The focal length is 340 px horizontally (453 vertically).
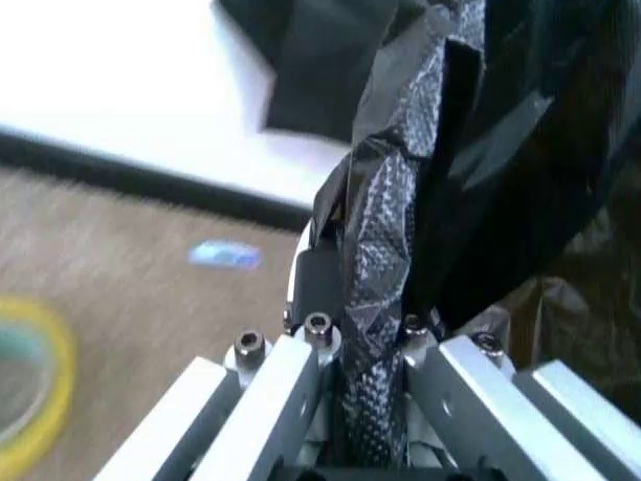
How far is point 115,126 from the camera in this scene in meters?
0.416

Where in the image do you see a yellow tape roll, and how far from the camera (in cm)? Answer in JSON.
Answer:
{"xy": [19, 391], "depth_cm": 32.5}

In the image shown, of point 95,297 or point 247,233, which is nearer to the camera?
point 95,297

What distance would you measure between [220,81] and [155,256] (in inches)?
7.89

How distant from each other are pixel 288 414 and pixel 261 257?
1.617ft

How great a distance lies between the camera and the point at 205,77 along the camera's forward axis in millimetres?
409

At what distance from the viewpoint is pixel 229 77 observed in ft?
1.367

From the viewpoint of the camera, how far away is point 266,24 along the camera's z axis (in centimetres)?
34.8

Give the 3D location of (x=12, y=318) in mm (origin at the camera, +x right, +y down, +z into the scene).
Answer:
(-302, 57, 325)

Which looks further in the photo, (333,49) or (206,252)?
(206,252)

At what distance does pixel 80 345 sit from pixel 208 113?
25.5 cm

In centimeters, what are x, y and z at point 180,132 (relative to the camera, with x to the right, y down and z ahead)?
(-18.6, -10.7, 44.7)

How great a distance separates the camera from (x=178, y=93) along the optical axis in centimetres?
41.2

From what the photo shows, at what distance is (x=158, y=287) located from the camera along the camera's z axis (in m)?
0.449

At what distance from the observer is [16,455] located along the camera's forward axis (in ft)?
0.939

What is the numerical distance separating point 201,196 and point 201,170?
0.117ft

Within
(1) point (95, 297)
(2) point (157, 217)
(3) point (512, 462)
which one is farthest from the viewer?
(2) point (157, 217)

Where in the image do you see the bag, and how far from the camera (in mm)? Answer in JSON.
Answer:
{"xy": [385, 230], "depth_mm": 91}

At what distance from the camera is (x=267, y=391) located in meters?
0.071
